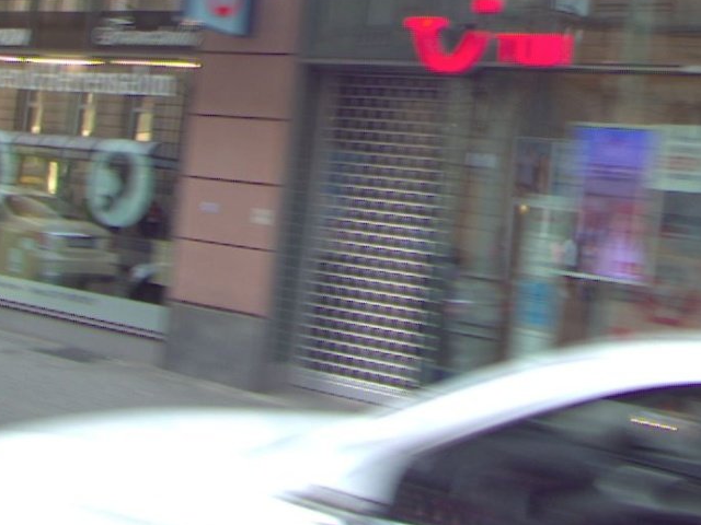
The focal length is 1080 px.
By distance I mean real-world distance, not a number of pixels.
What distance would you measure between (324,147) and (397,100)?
0.74 m

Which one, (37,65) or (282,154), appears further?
(37,65)

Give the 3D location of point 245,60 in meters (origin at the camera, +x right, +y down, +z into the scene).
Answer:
(-0.80, -1.52, 8.51)

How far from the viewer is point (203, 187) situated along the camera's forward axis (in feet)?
28.6

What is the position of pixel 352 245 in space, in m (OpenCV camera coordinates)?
(0.03, -0.13, 8.35)

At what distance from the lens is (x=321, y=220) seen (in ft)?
28.1

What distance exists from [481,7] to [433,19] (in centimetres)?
36

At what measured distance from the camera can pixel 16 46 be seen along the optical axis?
1019 cm

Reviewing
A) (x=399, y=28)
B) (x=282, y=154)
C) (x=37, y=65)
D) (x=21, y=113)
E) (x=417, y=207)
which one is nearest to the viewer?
(x=399, y=28)

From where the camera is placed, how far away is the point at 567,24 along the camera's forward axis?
811 cm

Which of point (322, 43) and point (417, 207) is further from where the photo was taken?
point (417, 207)

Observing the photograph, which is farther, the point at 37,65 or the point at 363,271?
the point at 37,65

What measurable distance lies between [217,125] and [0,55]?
9.46ft

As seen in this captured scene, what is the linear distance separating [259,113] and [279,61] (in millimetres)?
411

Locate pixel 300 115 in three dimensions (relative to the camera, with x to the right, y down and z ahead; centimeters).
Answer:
(-36, -109, 829)

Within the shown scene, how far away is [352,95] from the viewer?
8733 mm

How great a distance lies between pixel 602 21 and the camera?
8953mm

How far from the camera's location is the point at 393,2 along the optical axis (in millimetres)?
7850

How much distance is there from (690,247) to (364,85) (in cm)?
284

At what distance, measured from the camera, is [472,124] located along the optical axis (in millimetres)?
33355

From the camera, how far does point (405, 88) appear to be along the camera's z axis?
821 cm

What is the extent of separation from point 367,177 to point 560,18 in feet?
6.93

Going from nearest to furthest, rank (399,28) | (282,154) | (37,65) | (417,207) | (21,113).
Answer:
(399,28)
(282,154)
(417,207)
(37,65)
(21,113)
